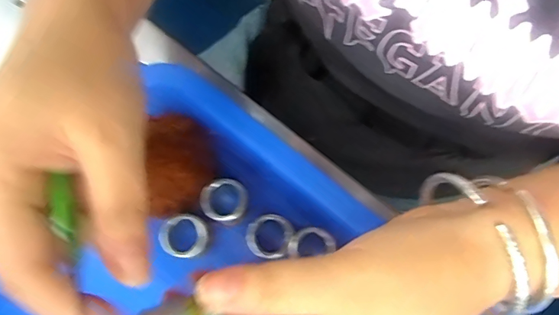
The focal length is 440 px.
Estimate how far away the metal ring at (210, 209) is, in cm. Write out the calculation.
Edge pixels: (199, 201), (247, 201)
True size ~ 2.6 cm
Apparent size = 247 - 199 = 48 px
Depth = focal length * true size / apparent size = 440 * 2.6 / 48 = 23.8 cm
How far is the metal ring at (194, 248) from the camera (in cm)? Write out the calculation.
Edge pixels: (158, 235), (209, 235)
True size ~ 2.8 cm
Apparent size = 209 - 158 = 51 px
Depth = focal length * true size / apparent size = 440 * 2.8 / 51 = 24.2 cm
